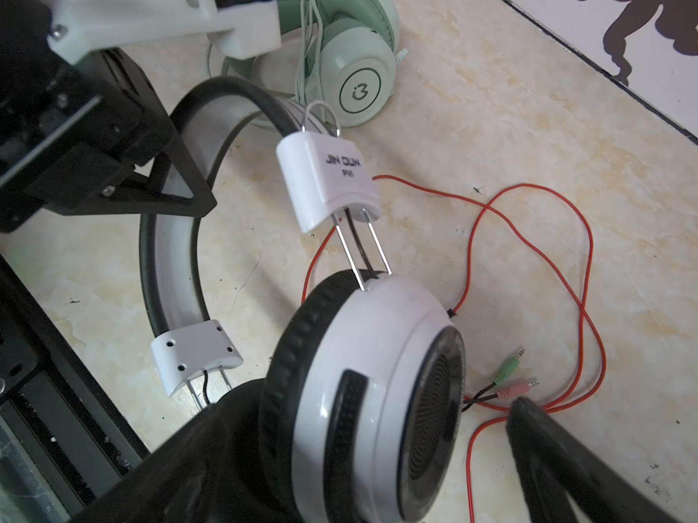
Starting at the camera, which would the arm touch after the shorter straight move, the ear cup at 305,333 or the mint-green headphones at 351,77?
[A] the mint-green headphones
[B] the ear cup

[B]

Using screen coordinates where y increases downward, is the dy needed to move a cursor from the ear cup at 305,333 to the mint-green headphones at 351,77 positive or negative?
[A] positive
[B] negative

[B]

